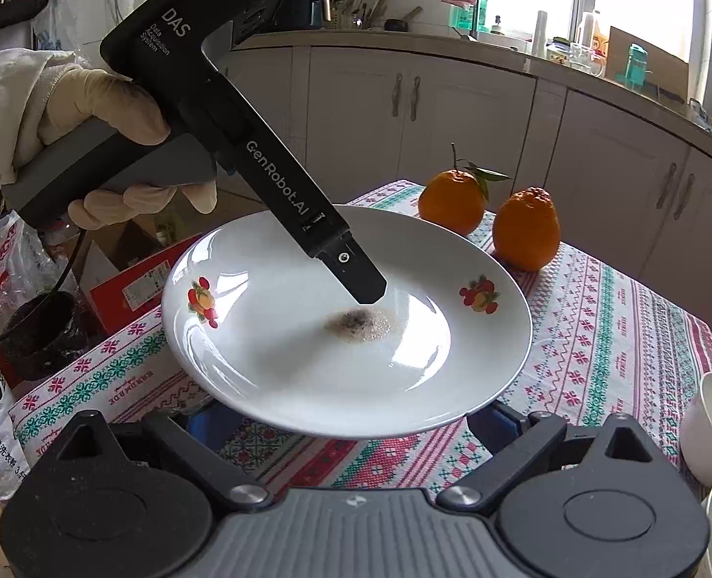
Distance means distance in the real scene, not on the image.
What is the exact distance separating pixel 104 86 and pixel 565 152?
103.9cm

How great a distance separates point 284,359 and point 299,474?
0.274 feet

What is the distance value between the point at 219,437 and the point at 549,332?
12.17 inches

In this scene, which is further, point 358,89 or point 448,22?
point 448,22

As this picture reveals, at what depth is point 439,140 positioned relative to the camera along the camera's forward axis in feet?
3.36

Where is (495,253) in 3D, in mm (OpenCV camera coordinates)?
(171, -45, 421)

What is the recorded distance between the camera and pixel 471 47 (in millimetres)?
801

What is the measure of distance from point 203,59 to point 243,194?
5.176 ft

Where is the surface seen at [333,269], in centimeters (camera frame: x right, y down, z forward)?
(-1.0, -0.9, 16.8)

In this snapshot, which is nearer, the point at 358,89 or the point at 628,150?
the point at 628,150

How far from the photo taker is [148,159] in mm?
156

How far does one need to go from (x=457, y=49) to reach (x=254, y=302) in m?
0.99

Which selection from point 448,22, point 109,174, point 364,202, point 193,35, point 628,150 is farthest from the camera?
point 448,22

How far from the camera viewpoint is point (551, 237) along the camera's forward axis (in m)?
0.35

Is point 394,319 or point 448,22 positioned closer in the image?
point 394,319

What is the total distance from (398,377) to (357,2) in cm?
173.3

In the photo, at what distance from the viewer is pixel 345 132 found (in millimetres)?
1175

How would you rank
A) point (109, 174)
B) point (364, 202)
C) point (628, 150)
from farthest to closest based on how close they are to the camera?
point (628, 150) → point (364, 202) → point (109, 174)

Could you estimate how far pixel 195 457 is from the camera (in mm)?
65

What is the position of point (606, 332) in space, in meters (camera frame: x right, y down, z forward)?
(0.267, 0.043, 0.319)

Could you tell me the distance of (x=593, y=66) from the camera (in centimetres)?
75.5

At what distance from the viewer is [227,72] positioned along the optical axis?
1.28 m

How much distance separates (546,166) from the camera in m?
0.89
